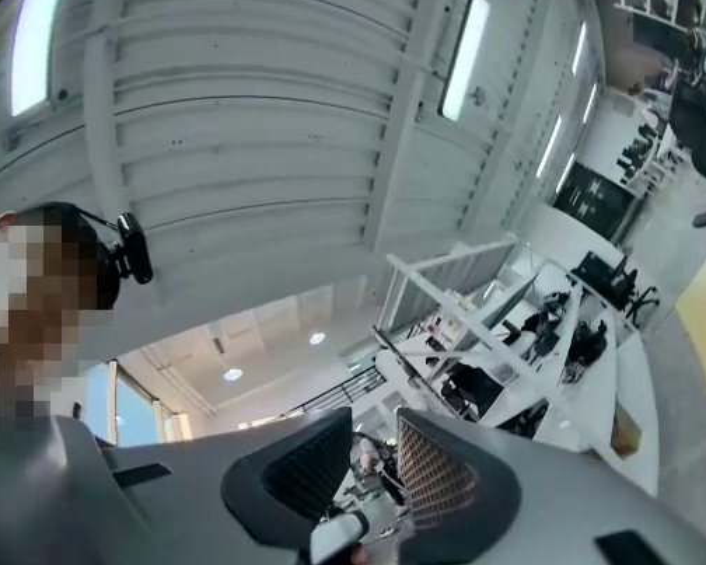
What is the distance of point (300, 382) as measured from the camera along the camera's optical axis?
249.56 inches

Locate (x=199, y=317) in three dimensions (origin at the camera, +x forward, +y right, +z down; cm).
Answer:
(155.4, -126.9, 26.4)

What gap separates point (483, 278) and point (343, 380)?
5.96m

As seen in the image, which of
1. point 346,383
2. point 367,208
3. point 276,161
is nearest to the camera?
point 276,161

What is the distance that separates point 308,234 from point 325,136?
2.662 ft

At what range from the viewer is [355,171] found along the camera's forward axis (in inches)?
68.66

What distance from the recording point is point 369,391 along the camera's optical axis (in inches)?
259.18

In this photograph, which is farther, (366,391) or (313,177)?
(366,391)

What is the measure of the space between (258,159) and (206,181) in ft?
1.21

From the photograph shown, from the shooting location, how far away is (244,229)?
1.54m

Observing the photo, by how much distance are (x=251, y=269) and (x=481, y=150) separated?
314.1cm

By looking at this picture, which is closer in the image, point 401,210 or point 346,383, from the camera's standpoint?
point 401,210

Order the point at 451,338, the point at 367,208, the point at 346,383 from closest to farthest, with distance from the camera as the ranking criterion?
the point at 451,338
the point at 367,208
the point at 346,383

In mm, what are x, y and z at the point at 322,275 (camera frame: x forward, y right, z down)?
(2092, -297, -70)

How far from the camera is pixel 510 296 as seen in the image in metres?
1.03

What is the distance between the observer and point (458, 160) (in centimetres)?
228.9

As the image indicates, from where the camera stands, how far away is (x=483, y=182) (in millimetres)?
2683

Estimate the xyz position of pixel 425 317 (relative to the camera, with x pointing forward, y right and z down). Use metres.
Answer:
(1.695, 0.605, 0.292)

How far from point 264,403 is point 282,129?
6687mm

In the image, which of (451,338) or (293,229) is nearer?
(451,338)

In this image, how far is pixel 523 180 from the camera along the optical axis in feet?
10.72

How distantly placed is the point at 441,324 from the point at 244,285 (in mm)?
1626

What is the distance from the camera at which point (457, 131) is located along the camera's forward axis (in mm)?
1981
